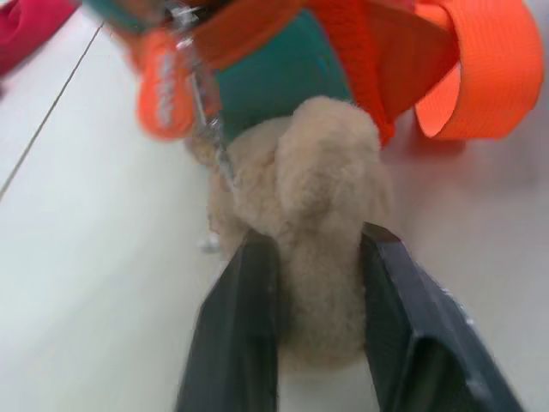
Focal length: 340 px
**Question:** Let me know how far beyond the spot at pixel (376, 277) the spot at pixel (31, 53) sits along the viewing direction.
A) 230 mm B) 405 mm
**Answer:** A

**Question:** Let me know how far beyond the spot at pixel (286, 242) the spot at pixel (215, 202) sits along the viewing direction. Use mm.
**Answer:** 22 mm.

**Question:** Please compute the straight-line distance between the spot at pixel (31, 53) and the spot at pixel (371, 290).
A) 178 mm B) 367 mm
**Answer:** B

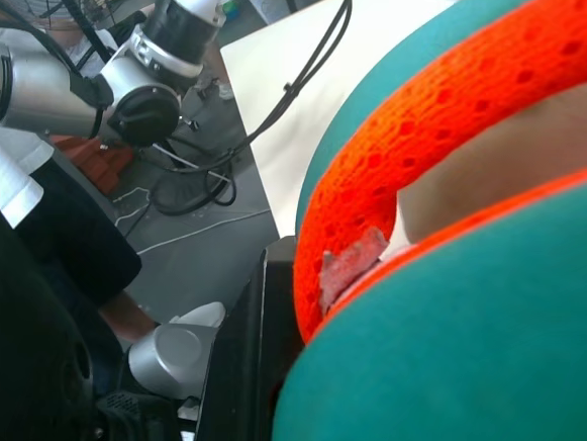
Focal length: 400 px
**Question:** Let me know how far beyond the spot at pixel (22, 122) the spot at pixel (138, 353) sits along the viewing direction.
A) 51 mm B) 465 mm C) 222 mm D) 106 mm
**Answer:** D

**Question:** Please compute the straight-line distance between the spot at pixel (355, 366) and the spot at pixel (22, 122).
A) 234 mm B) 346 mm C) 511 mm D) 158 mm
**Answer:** B

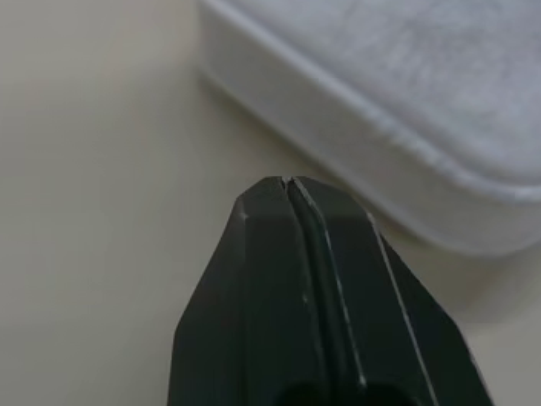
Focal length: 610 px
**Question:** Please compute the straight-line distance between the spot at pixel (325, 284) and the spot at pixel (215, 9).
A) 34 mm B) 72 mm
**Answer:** B

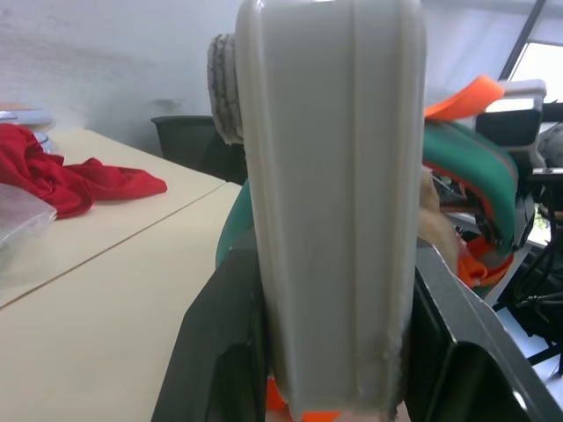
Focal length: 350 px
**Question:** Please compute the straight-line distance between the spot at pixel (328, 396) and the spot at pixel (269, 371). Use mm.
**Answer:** 13 mm.

